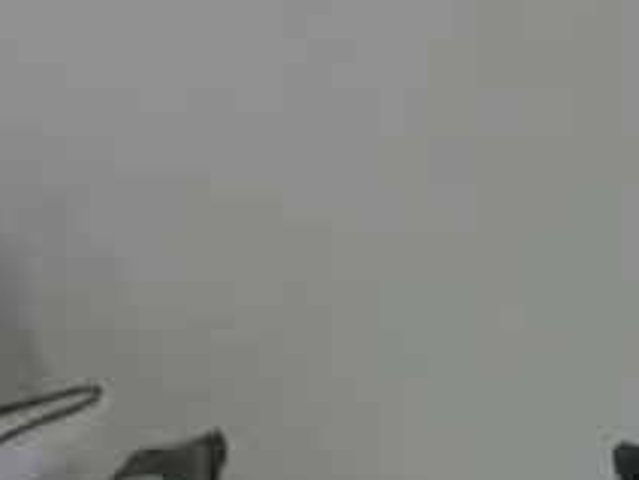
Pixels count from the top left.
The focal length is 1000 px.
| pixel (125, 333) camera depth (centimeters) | 85.5 |
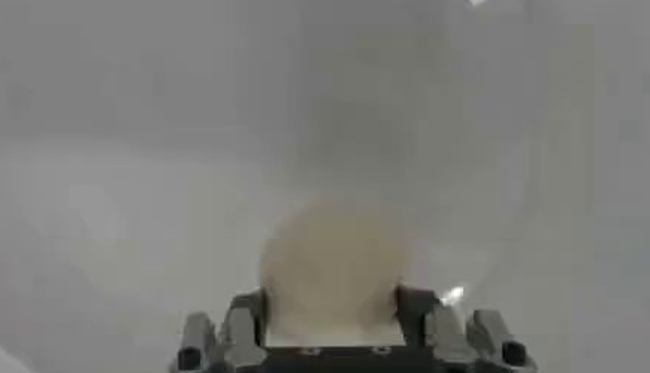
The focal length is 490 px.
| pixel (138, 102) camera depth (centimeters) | 23.3 |
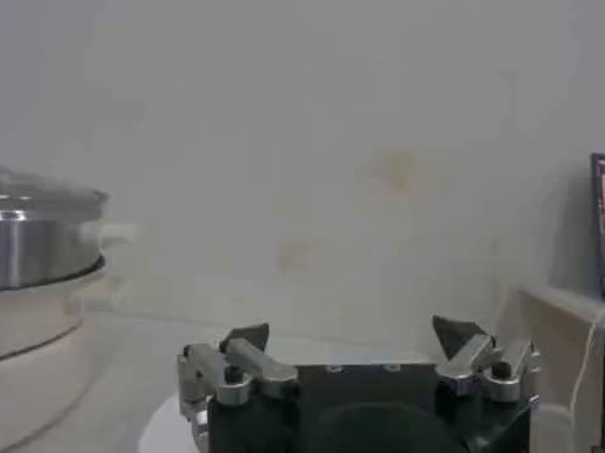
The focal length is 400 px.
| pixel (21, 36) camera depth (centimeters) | 68.9 |
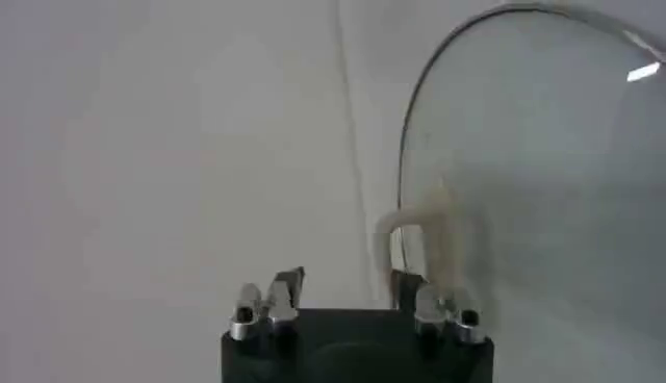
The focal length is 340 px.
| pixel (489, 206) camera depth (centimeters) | 21.8 |
